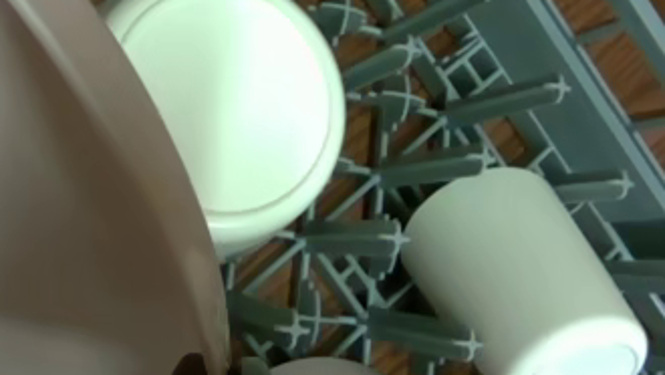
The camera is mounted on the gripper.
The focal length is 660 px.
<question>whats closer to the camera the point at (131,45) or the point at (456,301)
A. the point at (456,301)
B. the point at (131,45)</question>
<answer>B</answer>
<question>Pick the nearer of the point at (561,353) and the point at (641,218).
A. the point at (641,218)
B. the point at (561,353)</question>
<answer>B</answer>
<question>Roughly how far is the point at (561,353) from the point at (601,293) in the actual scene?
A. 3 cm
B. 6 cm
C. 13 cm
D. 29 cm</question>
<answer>A</answer>
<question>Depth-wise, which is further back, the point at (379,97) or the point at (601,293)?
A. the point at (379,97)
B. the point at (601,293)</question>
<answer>A</answer>
